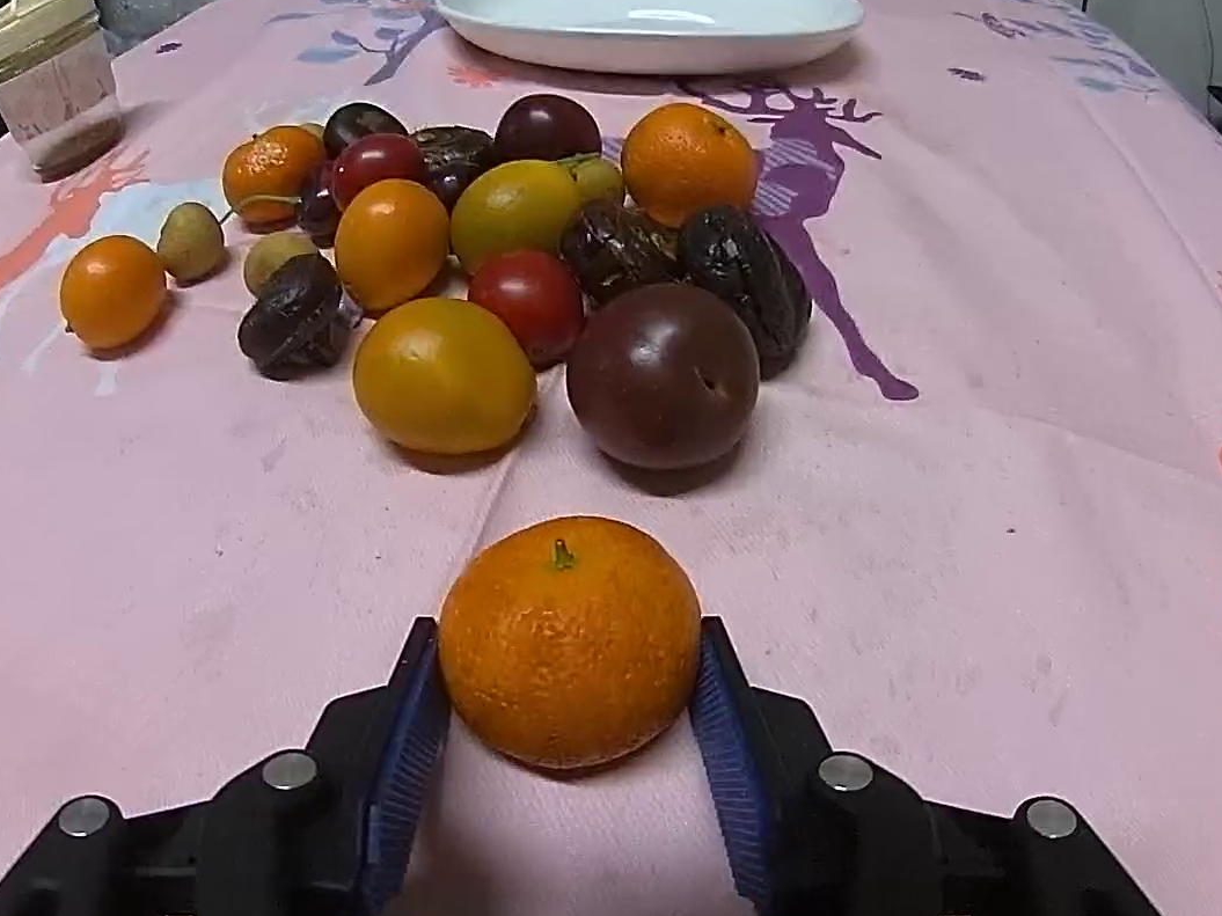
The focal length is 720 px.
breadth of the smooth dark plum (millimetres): 41
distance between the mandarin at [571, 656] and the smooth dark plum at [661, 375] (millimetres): 63
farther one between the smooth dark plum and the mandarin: smooth dark plum
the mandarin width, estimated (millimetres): 40
